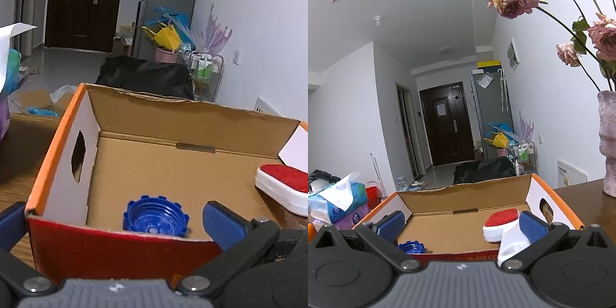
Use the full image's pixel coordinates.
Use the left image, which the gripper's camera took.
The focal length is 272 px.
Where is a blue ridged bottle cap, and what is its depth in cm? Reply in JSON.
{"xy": [157, 217], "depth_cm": 22.0}
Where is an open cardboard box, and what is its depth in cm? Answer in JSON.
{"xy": [60, 158], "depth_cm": 19.3}
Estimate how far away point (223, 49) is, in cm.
178.0
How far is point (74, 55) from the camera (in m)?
4.02
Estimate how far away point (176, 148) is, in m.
0.36
